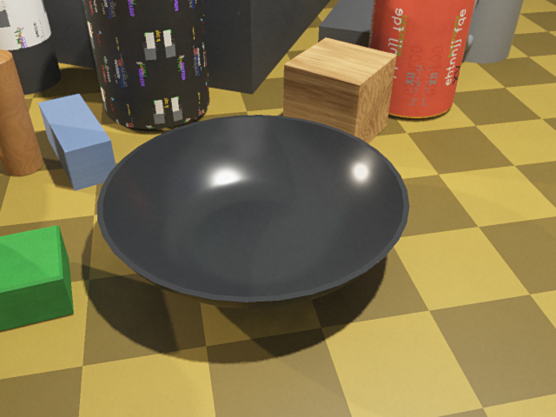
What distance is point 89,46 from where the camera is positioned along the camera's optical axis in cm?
51.2

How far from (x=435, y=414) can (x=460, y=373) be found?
0.03 metres

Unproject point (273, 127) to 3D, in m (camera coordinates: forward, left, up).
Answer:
(0.374, 0.003, 0.054)

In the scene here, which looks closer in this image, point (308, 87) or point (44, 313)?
point (44, 313)

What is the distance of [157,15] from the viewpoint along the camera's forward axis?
37.8cm

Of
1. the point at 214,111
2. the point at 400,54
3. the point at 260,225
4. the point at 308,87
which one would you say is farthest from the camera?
the point at 214,111

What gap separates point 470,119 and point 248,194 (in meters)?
0.20

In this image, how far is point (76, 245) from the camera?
1.087 ft

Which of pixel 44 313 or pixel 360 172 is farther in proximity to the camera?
pixel 360 172

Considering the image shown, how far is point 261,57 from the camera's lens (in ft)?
1.60

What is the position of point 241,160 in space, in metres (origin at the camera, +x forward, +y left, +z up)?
(0.373, 0.024, 0.032)

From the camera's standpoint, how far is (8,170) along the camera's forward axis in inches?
15.14

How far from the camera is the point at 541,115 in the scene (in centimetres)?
46.0

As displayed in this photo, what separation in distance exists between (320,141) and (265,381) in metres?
0.17

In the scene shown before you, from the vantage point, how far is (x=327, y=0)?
67.3 cm

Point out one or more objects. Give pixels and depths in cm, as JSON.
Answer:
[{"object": "cube", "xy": [340, 87], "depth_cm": 37.9}, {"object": "block", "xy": [78, 141], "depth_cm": 36.6}]

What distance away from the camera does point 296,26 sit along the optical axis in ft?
1.87

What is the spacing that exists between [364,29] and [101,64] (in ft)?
0.77
